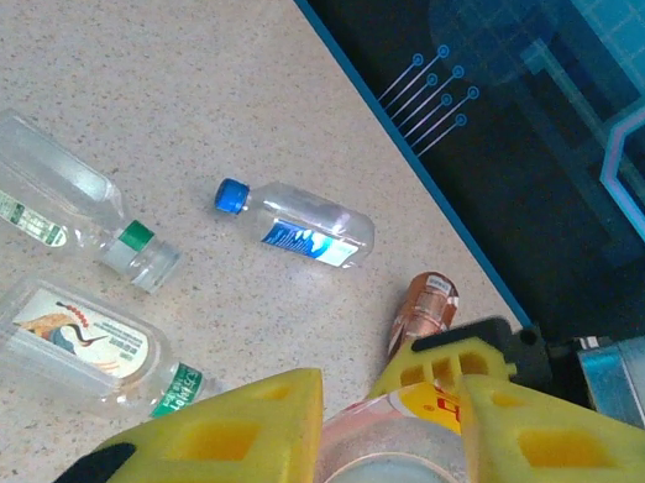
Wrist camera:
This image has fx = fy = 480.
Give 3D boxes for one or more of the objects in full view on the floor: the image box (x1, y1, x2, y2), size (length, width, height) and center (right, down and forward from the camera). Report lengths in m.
- plastic water bottle: [215, 179, 374, 268]; [0.157, 0.049, 0.058]; [-0.031, -0.016, 0.494] m

